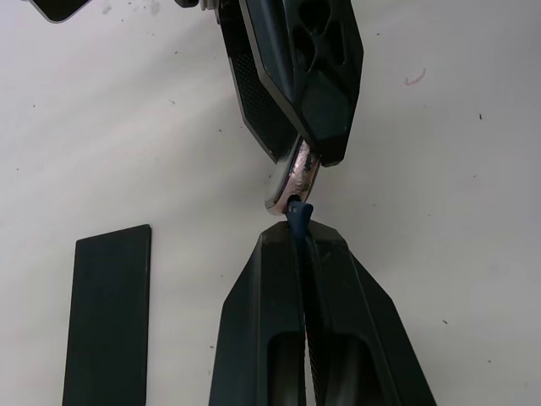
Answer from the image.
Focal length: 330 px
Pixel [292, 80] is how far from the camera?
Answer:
8.0 cm
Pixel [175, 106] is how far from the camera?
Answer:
22.6 cm
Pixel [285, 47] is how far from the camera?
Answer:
8.0 cm
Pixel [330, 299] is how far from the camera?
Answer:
6.4 cm
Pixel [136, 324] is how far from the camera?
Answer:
18.5 cm
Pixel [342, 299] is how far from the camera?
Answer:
6.4 cm
